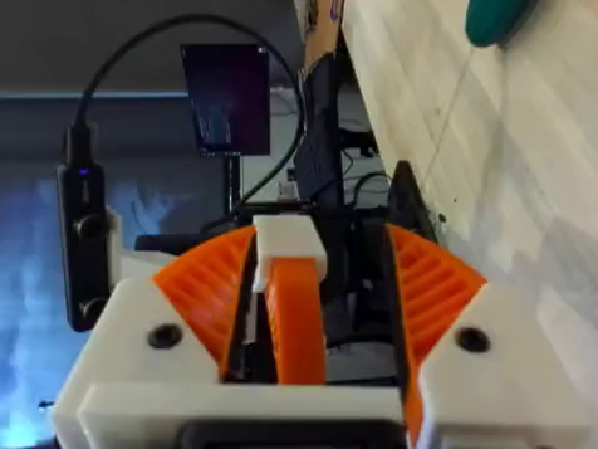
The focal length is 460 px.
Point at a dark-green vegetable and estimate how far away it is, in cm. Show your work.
Pixel: (503, 15)
Endpoints: (465, 22), (520, 22)
Span in pixels = 520 - 465 = 55 px
Actual span ~ 3.5 cm
Depth = focal length * actual span / span in pixels = 460 * 3.5 / 55 = 29.3 cm
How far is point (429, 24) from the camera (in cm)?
45.0
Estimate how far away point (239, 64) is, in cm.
194.9
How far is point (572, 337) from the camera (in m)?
0.261
